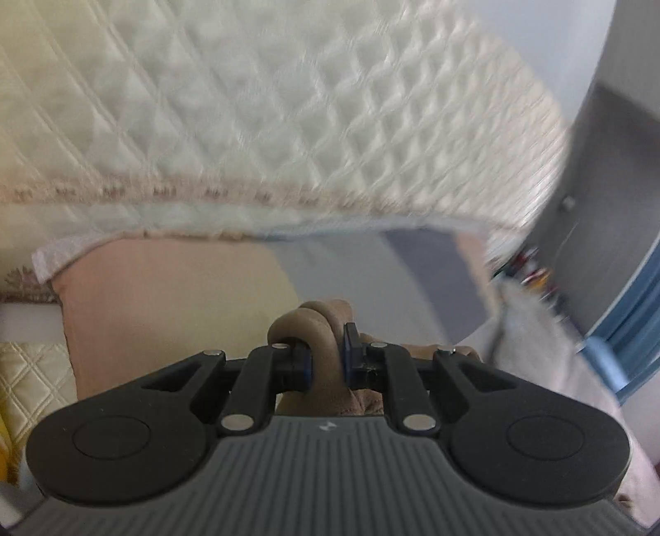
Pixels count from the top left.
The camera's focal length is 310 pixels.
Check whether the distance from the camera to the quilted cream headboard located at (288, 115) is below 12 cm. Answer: No.
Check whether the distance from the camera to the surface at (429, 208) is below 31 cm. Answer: No.
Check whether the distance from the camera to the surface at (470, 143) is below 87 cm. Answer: Yes.
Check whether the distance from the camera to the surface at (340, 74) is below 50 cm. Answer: Yes.
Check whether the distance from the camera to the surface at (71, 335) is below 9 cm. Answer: No.
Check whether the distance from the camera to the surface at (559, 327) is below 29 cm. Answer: No.
